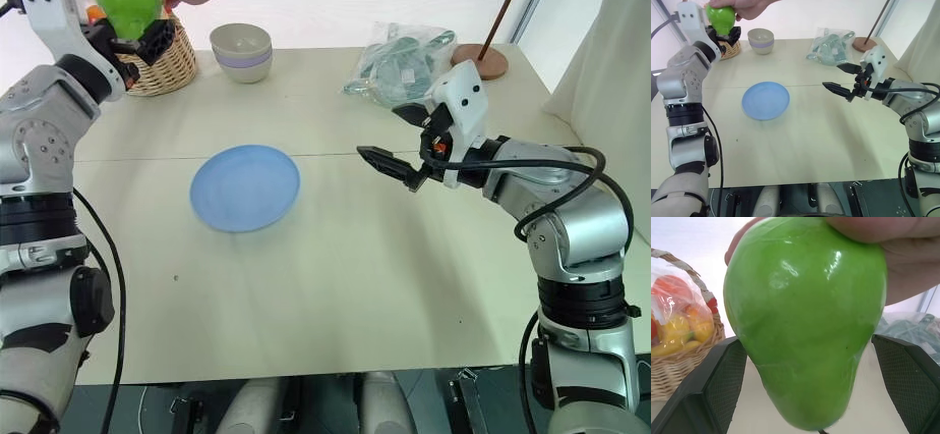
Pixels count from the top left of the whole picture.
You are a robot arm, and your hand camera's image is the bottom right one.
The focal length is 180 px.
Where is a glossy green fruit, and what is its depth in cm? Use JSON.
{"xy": [804, 321], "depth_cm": 6.0}
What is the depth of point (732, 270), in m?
0.066
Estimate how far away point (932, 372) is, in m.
0.063
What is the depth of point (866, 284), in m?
0.062
